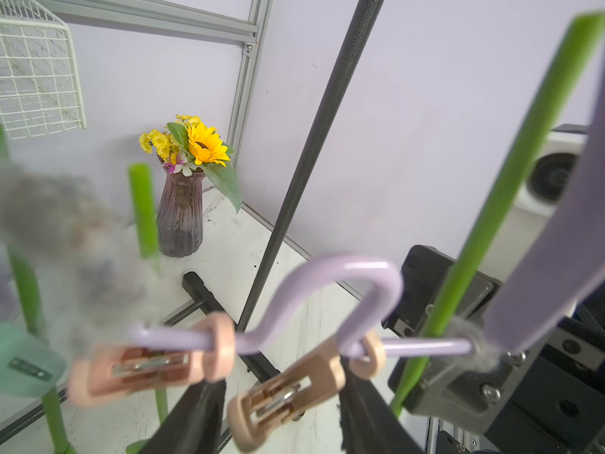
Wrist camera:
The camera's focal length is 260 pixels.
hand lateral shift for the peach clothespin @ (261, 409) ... 0.3 in to the left
